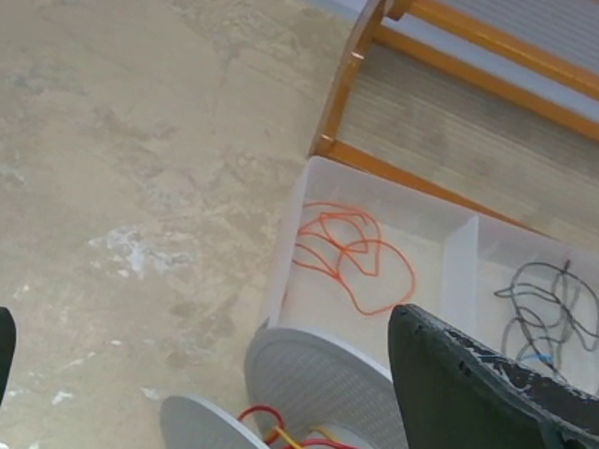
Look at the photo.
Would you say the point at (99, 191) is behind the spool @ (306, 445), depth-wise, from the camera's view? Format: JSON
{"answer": true}
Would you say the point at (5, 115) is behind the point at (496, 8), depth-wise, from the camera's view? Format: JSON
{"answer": false}
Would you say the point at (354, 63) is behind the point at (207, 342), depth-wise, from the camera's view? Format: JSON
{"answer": true}
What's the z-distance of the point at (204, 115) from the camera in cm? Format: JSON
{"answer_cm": 54.8}
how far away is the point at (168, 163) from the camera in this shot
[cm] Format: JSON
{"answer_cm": 51.3}
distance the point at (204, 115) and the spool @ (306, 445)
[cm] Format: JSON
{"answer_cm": 32.2}
